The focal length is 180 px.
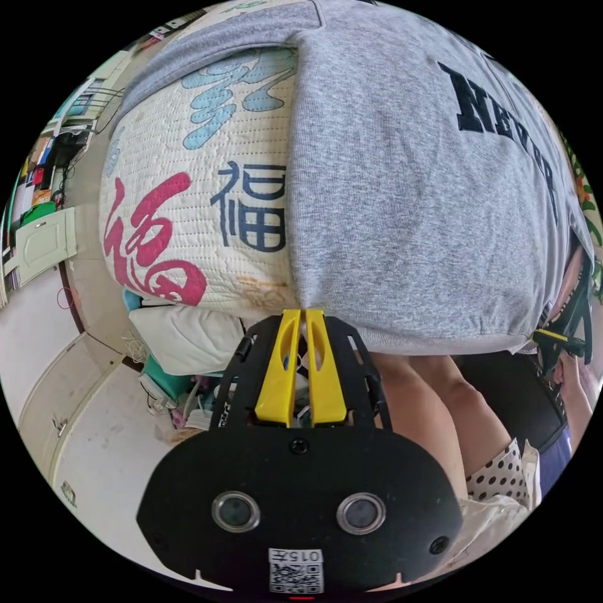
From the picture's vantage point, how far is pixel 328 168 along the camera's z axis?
0.13 m

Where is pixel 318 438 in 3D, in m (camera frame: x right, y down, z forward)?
(0.005, 0.043, 0.048)

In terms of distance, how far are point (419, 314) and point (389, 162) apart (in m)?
0.17

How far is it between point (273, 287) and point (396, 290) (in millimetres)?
150

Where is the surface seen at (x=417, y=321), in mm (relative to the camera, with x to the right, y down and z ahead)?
(140, 17, 189)

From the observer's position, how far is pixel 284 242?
0.19 m

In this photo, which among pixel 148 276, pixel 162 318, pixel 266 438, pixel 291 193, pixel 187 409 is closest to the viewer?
pixel 266 438

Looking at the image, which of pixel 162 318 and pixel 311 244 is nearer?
pixel 311 244

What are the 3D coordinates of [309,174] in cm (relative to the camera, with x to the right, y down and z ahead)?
(0.6, -12.1, 13.5)

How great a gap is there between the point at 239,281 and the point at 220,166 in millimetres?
145

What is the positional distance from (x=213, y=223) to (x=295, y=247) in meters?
0.11

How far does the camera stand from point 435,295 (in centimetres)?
17.8

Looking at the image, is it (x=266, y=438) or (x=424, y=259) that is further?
(x=424, y=259)

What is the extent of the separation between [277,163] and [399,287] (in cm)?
19.0

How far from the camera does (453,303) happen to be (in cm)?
17.9

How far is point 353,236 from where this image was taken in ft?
0.53

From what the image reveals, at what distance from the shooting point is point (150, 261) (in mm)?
188

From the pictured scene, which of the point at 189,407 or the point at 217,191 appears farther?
the point at 189,407

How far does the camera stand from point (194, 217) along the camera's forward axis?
17.2cm

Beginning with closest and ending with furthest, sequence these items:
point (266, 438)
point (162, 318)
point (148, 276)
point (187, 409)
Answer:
point (266, 438)
point (148, 276)
point (162, 318)
point (187, 409)

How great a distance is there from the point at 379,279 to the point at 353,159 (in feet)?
0.41

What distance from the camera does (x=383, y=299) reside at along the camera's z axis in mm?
184

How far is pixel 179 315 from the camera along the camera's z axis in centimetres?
44.8
